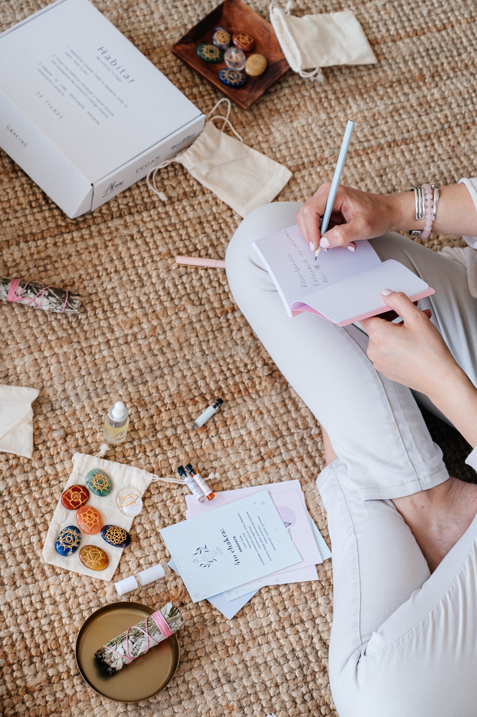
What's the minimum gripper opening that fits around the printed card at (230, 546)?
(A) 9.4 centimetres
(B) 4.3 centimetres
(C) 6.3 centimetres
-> A
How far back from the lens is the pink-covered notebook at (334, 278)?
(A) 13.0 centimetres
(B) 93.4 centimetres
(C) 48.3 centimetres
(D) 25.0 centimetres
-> B
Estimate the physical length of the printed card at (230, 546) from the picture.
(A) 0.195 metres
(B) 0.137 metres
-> B
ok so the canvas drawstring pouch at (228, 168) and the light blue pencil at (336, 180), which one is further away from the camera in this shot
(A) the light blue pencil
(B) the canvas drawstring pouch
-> B
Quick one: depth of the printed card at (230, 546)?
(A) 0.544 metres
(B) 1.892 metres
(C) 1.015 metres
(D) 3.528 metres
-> C
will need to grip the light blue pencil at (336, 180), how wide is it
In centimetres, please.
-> 0.6 centimetres
